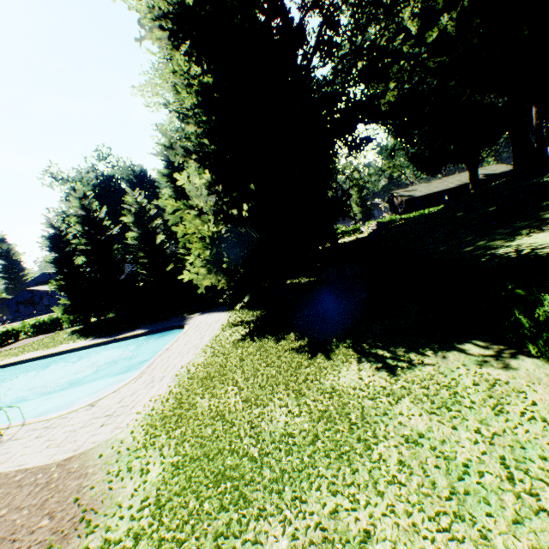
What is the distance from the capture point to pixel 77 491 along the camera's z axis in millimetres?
6367

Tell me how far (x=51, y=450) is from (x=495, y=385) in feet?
40.2

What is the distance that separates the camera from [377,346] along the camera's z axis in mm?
9289

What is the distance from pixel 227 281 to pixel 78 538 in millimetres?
13345

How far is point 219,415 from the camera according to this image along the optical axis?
7.79m

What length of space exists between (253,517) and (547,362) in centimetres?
724

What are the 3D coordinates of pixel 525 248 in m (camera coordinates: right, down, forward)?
(13.03, -1.36, 14.26)

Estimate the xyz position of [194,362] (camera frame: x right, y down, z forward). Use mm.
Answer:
(-3540, 3881, 12117)

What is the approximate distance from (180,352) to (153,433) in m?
6.38

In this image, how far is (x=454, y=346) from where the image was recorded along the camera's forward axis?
8.23 meters

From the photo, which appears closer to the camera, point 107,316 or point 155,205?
point 107,316

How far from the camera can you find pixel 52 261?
92.3 feet

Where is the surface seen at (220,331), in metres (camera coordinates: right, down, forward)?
(-3.03, 3.22, 15.52)

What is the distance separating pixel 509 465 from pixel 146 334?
2093cm

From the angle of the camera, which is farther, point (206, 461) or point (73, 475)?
point (73, 475)

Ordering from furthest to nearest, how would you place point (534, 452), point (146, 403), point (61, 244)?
1. point (61, 244)
2. point (146, 403)
3. point (534, 452)

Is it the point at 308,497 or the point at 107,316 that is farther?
the point at 107,316

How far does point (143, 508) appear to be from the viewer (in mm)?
5441

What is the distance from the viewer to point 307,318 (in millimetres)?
14000

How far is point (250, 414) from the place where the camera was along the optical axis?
7.50 m

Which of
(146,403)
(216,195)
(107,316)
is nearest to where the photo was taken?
(146,403)

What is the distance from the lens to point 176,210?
25516 millimetres

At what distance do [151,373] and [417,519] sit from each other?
36.5 feet
